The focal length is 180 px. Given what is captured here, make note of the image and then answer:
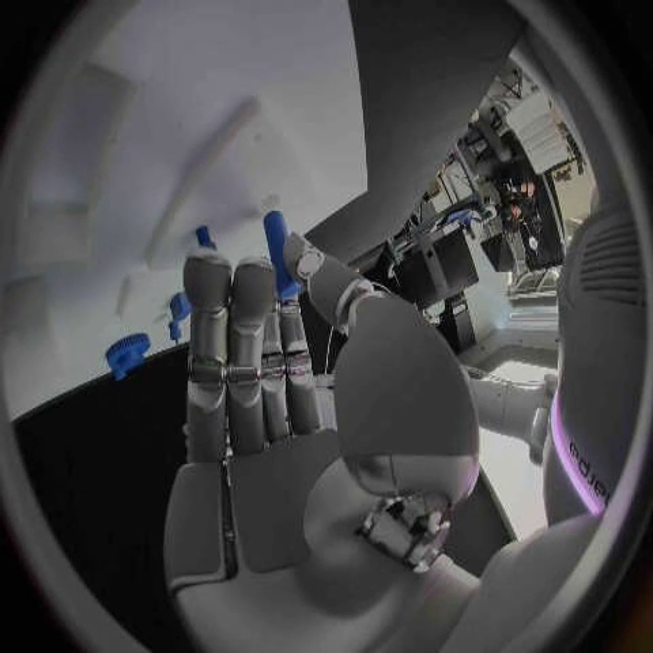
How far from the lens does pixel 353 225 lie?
282 mm

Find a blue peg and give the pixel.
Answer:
(278, 246)

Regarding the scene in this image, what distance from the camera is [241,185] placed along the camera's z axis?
0.300 ft

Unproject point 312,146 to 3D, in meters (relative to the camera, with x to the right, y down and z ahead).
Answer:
(-0.006, -0.090, 0.094)

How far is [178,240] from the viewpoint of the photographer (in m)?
0.094

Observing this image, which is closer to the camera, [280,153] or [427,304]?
[280,153]

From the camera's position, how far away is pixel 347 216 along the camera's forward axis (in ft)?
0.787

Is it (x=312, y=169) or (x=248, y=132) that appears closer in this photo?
(x=248, y=132)

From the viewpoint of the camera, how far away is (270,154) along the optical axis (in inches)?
3.28

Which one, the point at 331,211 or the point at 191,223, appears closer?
the point at 191,223

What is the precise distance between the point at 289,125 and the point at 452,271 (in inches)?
44.91

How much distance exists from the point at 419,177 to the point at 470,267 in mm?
970

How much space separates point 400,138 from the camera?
4.68 inches

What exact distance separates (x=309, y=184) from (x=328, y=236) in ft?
0.483

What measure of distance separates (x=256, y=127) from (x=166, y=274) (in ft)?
0.370

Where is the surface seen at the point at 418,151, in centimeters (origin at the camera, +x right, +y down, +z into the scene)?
(10.3, -14.9, 14.5)

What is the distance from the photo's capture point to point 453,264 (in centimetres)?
87.4

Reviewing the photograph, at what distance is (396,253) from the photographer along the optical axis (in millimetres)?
1011
